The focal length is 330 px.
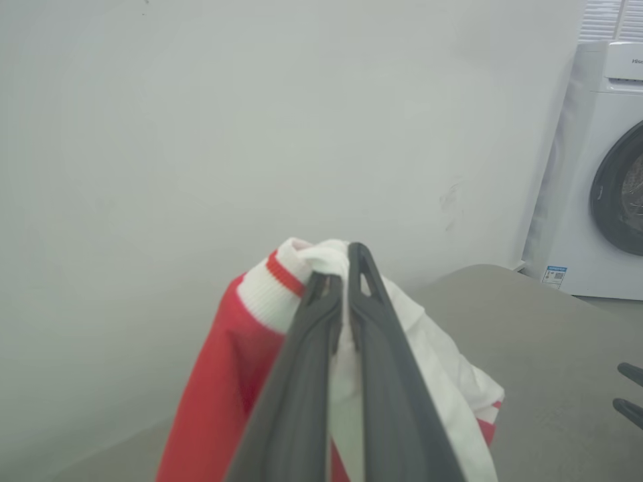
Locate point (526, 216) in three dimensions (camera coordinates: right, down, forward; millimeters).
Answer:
(679, -80, 1013)

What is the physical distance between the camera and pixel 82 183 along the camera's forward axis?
1.419 feet

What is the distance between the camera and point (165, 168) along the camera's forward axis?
47.0 centimetres

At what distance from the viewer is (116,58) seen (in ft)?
1.320

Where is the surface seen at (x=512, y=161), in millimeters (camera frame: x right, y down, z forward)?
(544, -229, 868)

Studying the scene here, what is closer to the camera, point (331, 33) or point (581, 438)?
point (581, 438)

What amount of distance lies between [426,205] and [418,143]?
153 mm

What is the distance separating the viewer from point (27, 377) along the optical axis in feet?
1.575

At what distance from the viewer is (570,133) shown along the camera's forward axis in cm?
98.4

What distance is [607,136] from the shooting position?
3.040ft

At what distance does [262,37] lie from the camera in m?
0.467

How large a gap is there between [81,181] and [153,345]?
0.881 feet

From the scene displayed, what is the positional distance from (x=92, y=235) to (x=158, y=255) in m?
0.083

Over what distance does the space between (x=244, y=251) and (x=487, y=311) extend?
46.0cm

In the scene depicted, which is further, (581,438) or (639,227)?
(639,227)

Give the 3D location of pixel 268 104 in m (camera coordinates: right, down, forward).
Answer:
(-0.080, -0.208, 0.504)

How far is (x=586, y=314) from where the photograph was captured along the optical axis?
0.585 meters

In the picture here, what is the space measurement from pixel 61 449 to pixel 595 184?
1512mm

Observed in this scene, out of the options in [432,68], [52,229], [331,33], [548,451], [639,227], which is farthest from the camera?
[639,227]

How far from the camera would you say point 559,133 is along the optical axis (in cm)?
101.2

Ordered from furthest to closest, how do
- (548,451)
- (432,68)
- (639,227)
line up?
1. (639,227)
2. (432,68)
3. (548,451)

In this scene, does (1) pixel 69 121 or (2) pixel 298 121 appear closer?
(1) pixel 69 121

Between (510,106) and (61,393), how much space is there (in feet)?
3.533
